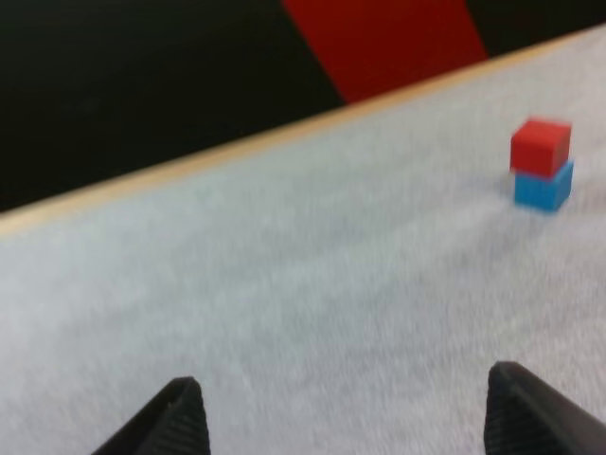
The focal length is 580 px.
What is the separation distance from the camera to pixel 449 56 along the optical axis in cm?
114.8

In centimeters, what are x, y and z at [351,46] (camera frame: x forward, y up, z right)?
(106.7, 35.2, 6.8)

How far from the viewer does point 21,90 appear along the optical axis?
33.52 inches

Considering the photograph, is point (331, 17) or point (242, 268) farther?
point (331, 17)

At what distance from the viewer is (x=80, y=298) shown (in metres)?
0.564

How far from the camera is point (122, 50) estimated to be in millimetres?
869

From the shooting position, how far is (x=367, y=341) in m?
0.460

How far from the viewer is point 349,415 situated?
409 millimetres

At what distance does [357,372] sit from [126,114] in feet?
2.164

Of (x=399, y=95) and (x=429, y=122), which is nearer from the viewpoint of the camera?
(x=429, y=122)

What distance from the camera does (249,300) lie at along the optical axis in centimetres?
52.1

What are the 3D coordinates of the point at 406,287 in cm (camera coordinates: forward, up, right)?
(50.0, -4.3, 8.0)

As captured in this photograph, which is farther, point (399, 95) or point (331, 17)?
point (331, 17)

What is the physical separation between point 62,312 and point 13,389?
3.49 inches

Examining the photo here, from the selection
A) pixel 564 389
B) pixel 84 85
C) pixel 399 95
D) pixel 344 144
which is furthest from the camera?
pixel 84 85

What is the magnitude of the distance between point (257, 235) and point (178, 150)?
1.484 feet

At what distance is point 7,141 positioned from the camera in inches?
35.08

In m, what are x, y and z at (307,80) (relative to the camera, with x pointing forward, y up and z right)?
(1.044, 0.285, -0.014)

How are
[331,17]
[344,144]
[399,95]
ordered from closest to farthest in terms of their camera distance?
[344,144], [399,95], [331,17]

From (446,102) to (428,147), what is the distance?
113 millimetres

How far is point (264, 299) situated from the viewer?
0.519 meters

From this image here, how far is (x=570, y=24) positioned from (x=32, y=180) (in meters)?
1.062

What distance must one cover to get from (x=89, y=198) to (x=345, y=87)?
1.855 ft
